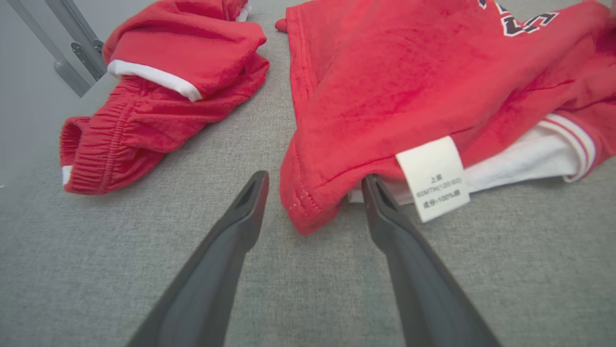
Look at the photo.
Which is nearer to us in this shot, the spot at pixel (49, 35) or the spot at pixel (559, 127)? spot at pixel (559, 127)
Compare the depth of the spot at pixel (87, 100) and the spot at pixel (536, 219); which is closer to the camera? spot at pixel (536, 219)
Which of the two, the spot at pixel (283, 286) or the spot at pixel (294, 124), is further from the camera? spot at pixel (294, 124)
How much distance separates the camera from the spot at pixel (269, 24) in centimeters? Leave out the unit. 27.8
